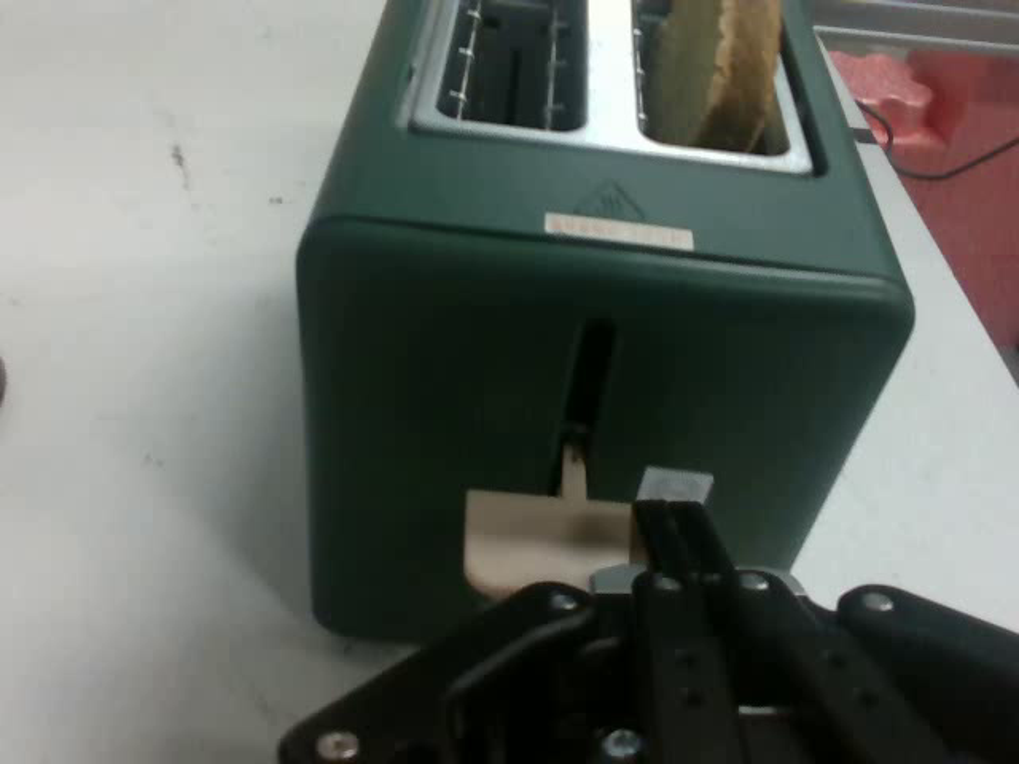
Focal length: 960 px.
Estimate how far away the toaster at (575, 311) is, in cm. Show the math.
Actual span ≈ 12.3 cm
Opposite edges: (301, 324), (910, 297)
Apparent span = √((910 − 301)² + (324 − 297)²) = 610 px
Depth = focal length × actual span ÷ apparent span = 960 × 12.3 ÷ 610 = 19.4 cm
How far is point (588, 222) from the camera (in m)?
0.194
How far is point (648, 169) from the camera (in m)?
0.210
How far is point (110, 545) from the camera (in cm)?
30.9
